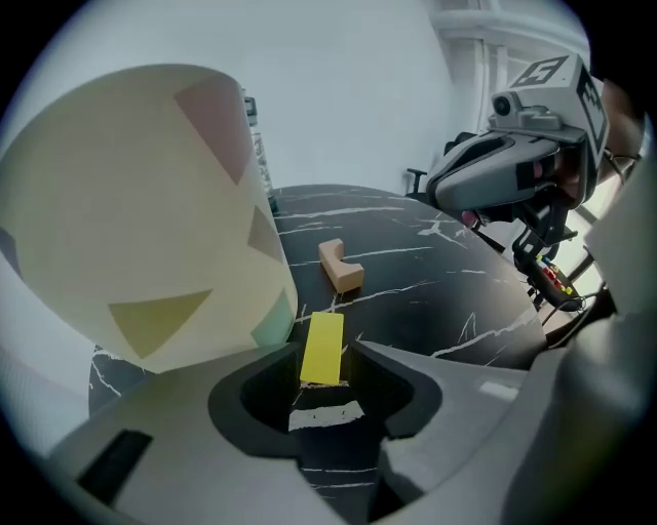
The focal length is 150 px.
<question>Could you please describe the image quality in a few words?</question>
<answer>Wide-angle, distorted, slightly soft, dark corners.</answer>
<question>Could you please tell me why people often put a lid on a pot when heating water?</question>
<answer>A lid keeps heat and steam in, so the water boils faster.</answer>
<question>Let me check the distance from the yellow block at pixel (x=321, y=347) to the notched block at pixel (x=341, y=266).</question>
<answer>roughly 8.6 centimeters</answer>
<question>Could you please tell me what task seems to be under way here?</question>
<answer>A gripper seems to be handling a yellow block on a dark tabletop.</answer>
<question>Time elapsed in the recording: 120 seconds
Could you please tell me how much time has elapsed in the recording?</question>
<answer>120 seconds have elapsed in the recording.</answer>
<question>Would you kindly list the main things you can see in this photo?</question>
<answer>There is a yellow block, a notched tan block, a large cream-coloured object with coloured triangles, a dark table with white veins, and gripper devices.</answer>
